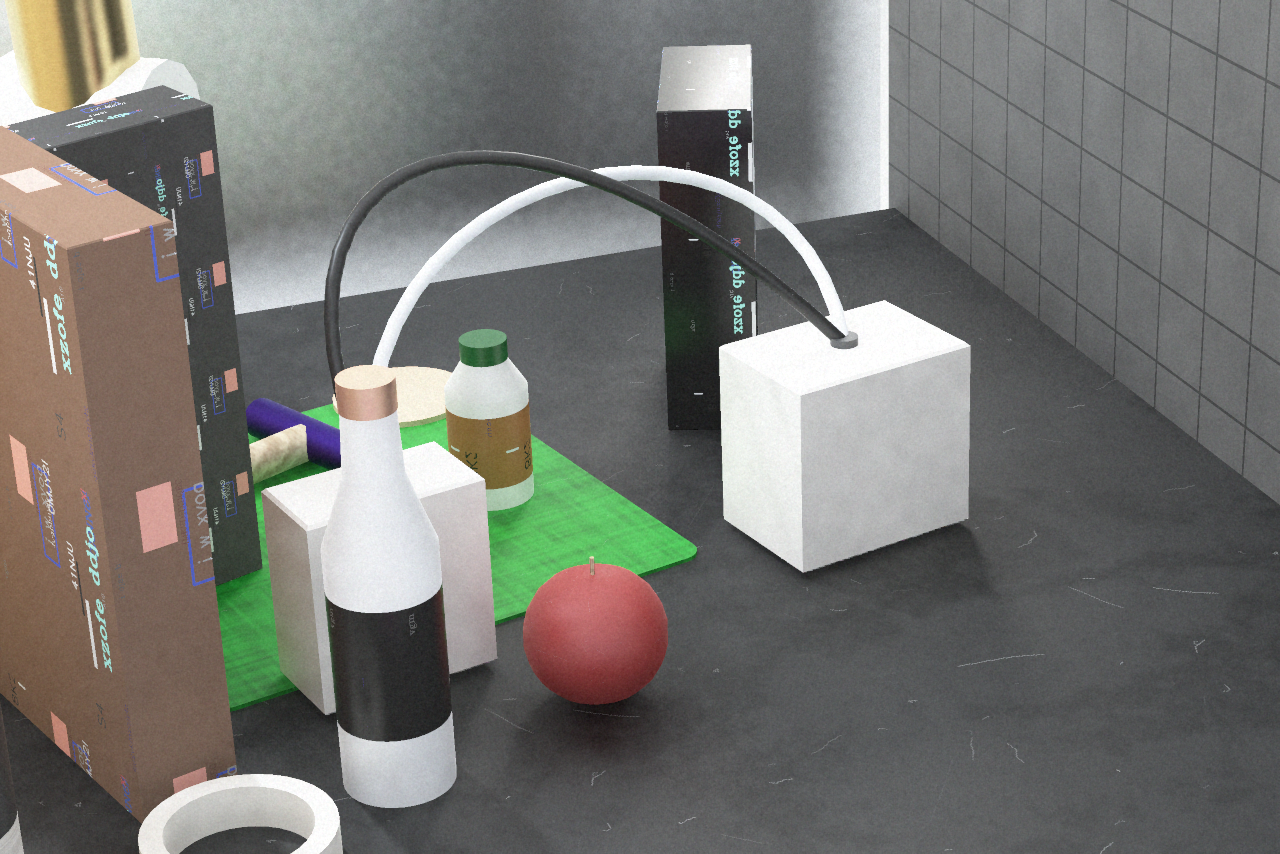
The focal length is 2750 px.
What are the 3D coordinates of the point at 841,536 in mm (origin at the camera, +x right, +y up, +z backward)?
(120, -65, -1639)

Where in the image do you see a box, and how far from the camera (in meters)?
[103,489], 1.337 meters

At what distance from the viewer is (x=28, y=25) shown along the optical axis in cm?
175.7

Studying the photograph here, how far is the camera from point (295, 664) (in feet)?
5.004

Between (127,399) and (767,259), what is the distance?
0.861 meters

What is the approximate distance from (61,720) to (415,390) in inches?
18.96

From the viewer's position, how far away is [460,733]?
1.489 m

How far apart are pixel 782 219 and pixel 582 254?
1.807ft

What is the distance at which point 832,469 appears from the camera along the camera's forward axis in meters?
1.617

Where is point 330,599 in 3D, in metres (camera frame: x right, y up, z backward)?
(-0.156, -0.087, -1.389)

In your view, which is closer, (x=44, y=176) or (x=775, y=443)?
(x=44, y=176)

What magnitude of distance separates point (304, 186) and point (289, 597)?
664 millimetres

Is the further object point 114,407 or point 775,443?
point 775,443

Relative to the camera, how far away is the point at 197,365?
1592mm

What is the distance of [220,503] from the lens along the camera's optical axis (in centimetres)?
163.2

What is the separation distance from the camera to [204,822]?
140.3 cm

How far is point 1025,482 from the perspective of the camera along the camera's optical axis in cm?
174.1

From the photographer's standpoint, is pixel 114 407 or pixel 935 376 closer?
pixel 114 407
